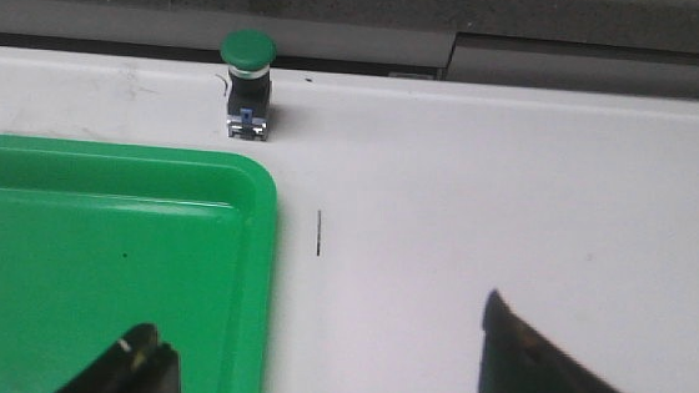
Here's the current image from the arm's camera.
- Let's figure out how wide the green button is.
(1) 0.036m (2) 0.109m (3) 0.075m (4) 0.052m
- 1
- Depth estimate for the green button, please.
(1) 0.160m (2) 0.259m (3) 0.417m (4) 0.673m
- 3
